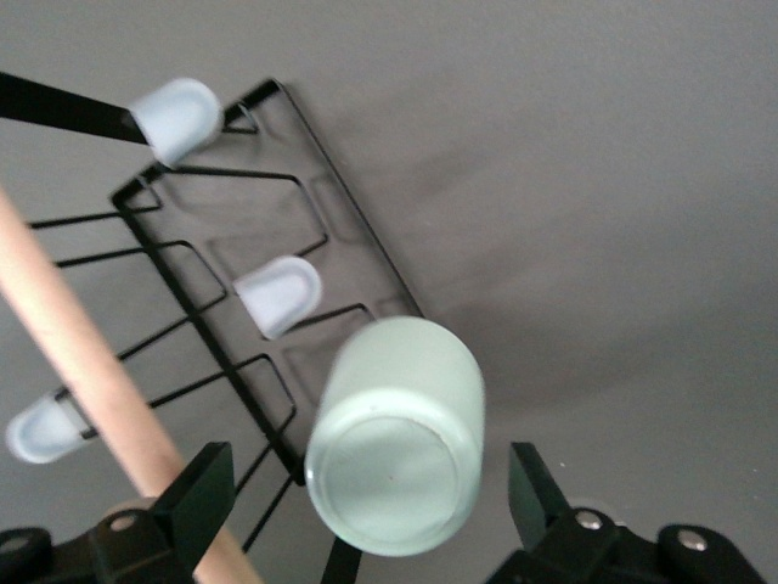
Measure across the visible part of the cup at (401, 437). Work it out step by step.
Real size: about 9.9 cm
Edges: (368, 552), (435, 324)
Apparent size = sqrt((435 - 368)^2 + (552 - 324)^2) = 238 px
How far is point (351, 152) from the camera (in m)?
0.286
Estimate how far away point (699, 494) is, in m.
0.310
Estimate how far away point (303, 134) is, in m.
0.286
